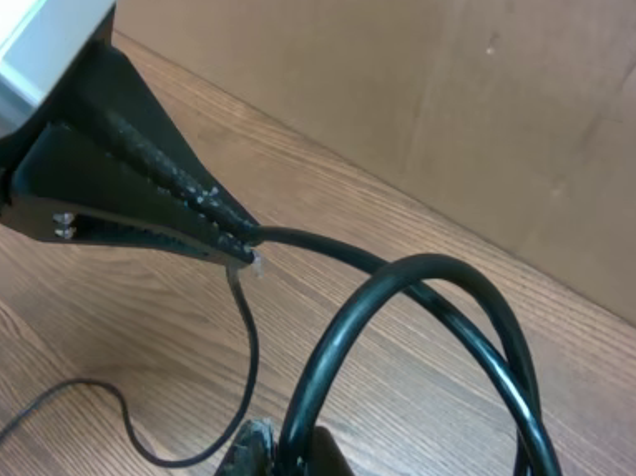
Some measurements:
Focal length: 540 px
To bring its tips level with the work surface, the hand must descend 0.419 m.
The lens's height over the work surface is 0.519 m.
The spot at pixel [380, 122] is 0.088 m above the work surface.
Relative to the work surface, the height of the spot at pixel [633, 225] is 0.121 m.
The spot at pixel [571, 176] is 0.140 m above the work surface.
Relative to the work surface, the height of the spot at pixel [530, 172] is 0.121 m.
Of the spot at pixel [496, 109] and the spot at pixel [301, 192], the spot at pixel [496, 109] is higher.
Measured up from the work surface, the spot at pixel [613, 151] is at 0.183 m.
